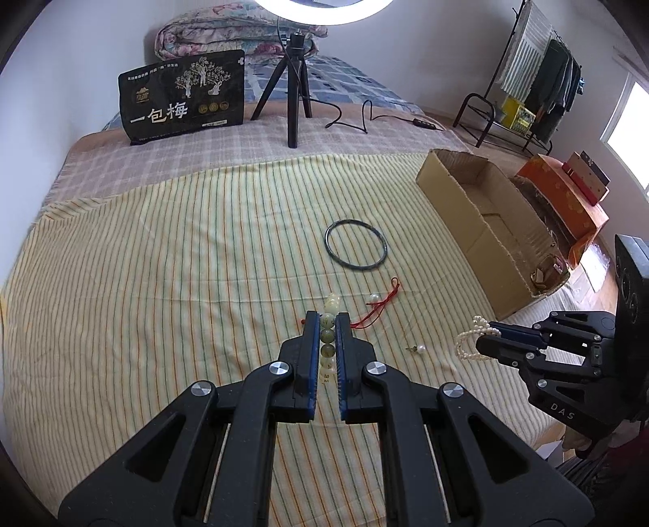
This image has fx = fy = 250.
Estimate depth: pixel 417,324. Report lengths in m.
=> 0.225 m
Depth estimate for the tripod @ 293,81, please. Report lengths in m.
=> 0.329 m
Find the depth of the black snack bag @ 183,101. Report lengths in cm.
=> 31.7 cm
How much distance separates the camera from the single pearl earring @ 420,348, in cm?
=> 20.6 cm
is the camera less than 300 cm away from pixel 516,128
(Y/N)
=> Y
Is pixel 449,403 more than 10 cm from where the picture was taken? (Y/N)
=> N
